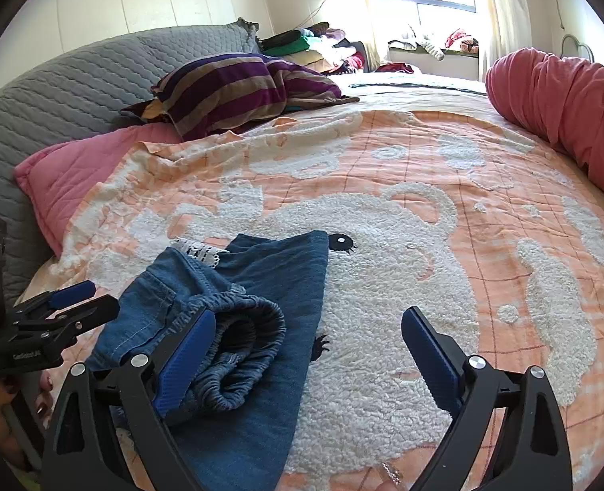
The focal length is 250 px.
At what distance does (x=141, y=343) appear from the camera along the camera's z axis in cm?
14.9

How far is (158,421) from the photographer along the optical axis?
44 mm

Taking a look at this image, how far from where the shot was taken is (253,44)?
1242 millimetres

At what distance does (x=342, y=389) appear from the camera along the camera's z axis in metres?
0.141

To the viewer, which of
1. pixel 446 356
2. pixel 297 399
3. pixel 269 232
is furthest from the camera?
pixel 269 232

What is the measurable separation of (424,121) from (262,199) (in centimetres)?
41.1

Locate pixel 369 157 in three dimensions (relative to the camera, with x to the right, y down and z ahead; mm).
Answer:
(111, -144, 377)

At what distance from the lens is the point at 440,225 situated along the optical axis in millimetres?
239

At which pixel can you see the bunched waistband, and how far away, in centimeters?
[243,350], 14.5 centimeters

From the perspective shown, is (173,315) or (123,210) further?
(123,210)

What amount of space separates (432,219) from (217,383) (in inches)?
10.09

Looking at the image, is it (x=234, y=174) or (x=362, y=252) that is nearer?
(x=362, y=252)

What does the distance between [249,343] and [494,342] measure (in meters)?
0.182

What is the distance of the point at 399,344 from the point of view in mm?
158

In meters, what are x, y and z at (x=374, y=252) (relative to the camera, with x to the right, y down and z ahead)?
(0.070, 0.006, 0.230)

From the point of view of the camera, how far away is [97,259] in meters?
0.318

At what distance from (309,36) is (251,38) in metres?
0.426

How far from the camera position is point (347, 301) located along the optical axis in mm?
195

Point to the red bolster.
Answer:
(567, 110)
